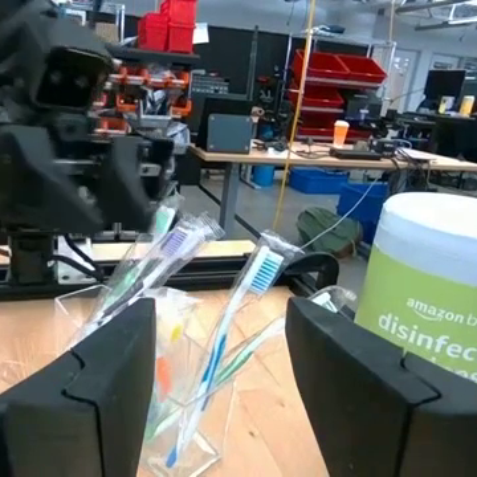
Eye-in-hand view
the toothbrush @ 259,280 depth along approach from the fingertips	15 cm.
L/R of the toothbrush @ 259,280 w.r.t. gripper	Right.
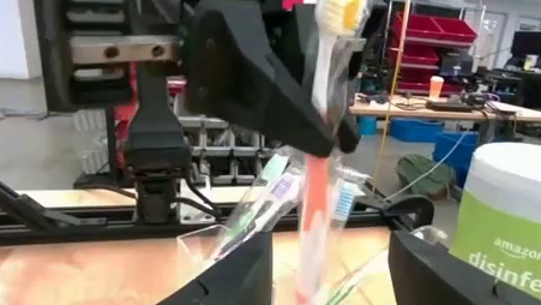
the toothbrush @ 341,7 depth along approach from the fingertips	5 cm.
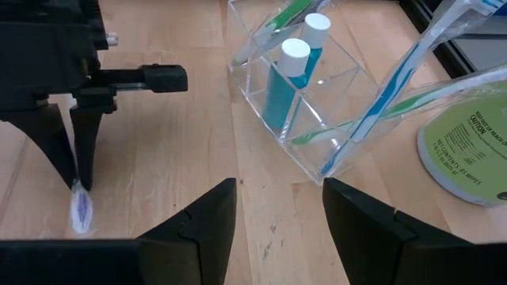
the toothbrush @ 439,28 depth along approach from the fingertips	5 cm.
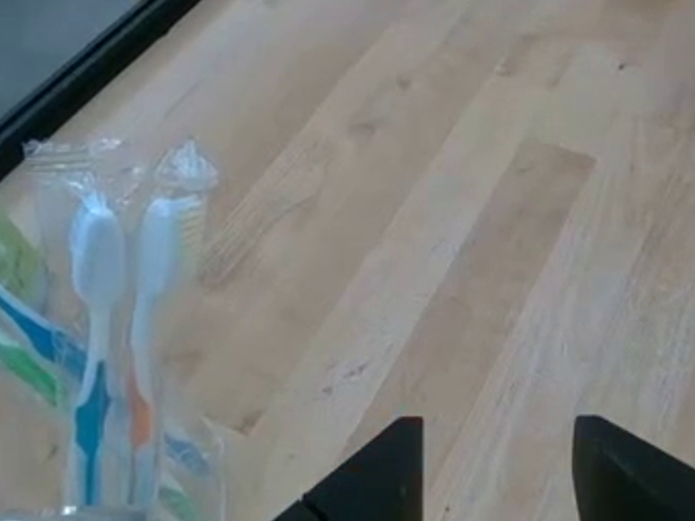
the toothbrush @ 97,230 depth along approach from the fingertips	8 cm.
